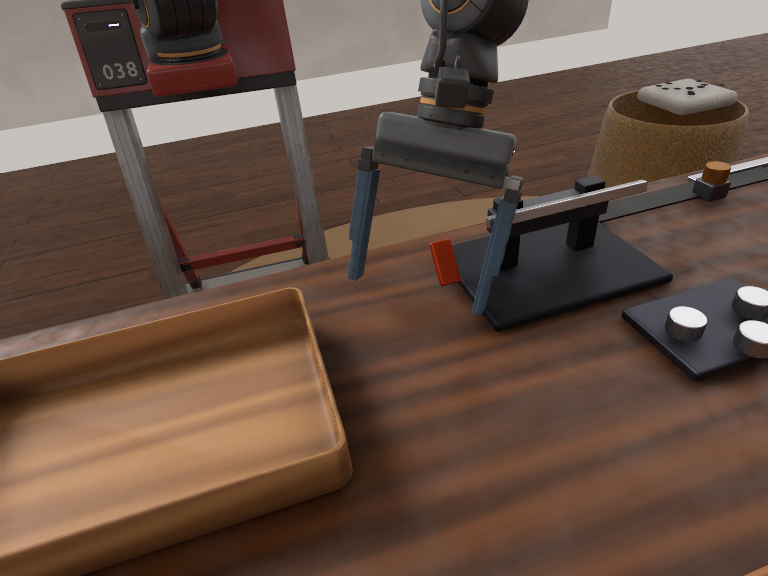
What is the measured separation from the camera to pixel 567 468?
386 mm

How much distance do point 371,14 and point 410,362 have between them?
4780 mm

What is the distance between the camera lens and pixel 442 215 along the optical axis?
2.32 metres

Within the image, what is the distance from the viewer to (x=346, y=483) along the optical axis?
1.287 ft

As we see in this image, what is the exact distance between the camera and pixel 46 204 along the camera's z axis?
2835mm

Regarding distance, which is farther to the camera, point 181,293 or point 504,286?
point 181,293

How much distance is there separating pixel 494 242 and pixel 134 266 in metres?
2.11

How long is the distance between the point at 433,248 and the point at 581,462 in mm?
271

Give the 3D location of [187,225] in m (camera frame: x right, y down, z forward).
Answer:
(-0.983, -0.313, 2.472)

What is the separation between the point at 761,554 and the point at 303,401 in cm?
35.6

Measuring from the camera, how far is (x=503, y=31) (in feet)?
1.44

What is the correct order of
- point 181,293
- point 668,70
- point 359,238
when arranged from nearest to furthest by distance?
point 359,238, point 181,293, point 668,70

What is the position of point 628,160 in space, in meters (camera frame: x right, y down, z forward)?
(1.019, -0.532, 2.060)

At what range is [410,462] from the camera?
0.40 metres

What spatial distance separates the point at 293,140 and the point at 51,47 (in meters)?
4.00

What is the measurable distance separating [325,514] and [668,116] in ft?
8.58

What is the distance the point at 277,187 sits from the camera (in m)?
2.74

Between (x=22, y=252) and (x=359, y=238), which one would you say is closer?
(x=359, y=238)

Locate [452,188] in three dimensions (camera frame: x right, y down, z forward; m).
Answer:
(0.353, -0.512, 2.544)

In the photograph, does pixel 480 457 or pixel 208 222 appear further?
pixel 208 222

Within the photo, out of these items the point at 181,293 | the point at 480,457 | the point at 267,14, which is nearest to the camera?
the point at 480,457

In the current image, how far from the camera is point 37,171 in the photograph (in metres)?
3.29

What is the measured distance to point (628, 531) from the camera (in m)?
0.34
